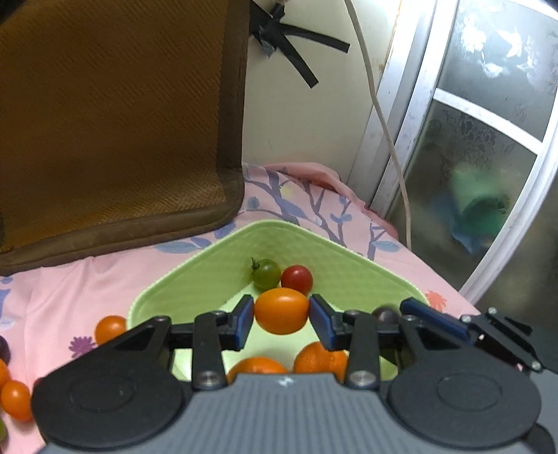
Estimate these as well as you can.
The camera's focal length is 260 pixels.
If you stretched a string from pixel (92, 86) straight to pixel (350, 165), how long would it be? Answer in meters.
0.459m
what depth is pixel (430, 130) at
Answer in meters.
0.394m
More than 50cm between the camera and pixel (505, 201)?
nope
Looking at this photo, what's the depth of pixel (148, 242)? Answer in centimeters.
25.2cm
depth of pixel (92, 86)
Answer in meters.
0.176m
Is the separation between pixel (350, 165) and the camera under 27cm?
nope
